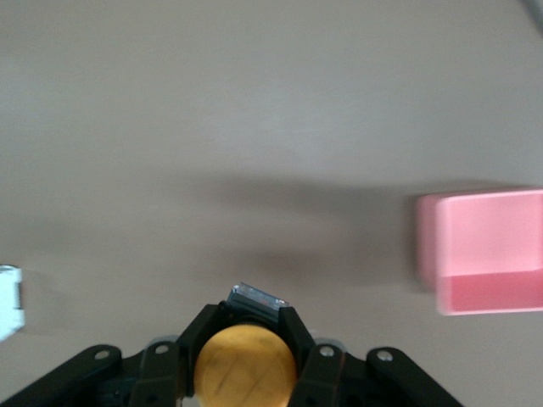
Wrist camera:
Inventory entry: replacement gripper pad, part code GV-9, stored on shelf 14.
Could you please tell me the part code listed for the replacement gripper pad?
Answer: The part code is GV-9.
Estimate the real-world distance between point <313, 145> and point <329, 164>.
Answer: Roughly 0.027 m
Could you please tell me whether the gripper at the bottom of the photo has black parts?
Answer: Yes, the gripper has black parts.
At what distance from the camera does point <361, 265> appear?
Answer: Roughly 0.364 m
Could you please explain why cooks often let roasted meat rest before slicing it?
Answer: Resting helps the meat hold on to its juices when it is cut.
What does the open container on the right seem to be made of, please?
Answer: It looks like plastic.
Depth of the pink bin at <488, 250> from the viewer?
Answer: Roughly 0.353 m
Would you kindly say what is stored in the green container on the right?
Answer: The container is pink, not green, and looks empty.
